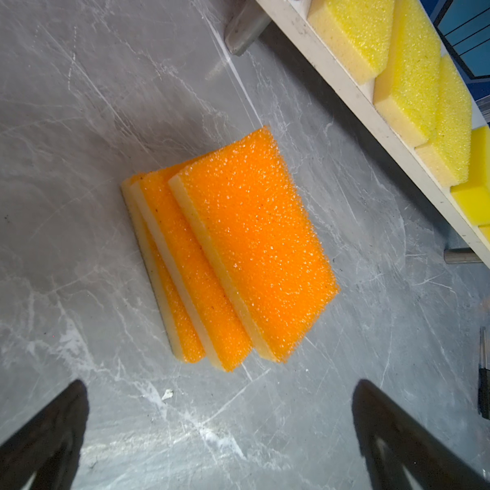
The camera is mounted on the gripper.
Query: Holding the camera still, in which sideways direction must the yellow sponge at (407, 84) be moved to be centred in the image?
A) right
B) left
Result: B) left
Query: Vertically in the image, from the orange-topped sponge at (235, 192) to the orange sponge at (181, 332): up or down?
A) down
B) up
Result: A) down
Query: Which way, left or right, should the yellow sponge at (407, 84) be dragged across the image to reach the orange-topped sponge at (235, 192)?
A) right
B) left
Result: B) left
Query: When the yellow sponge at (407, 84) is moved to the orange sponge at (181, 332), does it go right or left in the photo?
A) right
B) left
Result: B) left
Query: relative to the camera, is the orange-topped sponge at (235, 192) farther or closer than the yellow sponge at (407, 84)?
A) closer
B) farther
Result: A) closer
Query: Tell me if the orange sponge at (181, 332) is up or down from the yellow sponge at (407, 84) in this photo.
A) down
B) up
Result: A) down
